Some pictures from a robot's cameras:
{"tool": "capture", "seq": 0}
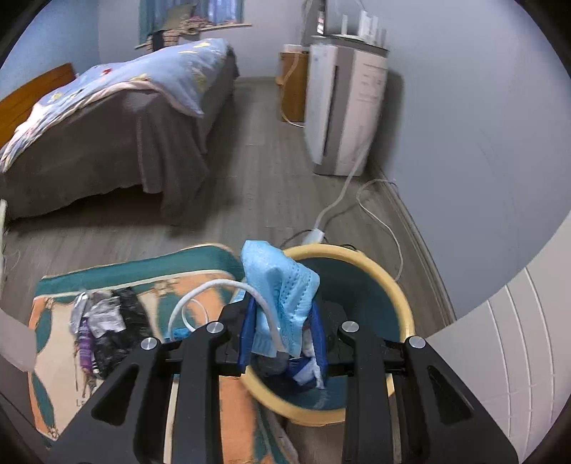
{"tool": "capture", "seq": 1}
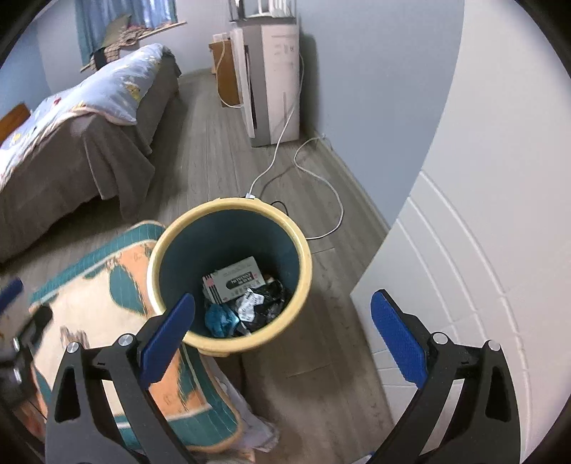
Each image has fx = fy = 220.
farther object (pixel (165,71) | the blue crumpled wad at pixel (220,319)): pixel (165,71)
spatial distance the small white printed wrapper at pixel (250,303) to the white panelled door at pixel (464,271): 15 in
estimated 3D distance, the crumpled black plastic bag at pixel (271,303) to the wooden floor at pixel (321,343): 8 in
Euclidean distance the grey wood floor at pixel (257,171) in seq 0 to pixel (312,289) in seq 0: 35 in
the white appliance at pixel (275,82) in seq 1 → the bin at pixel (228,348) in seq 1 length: 35 in
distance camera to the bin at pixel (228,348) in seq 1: 9 in
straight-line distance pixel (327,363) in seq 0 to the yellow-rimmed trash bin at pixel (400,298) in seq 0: 11 in
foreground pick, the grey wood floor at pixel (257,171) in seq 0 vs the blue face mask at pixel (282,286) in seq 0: the blue face mask
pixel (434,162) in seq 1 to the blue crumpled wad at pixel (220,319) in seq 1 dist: 18 in
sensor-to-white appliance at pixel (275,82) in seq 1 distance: 29 in
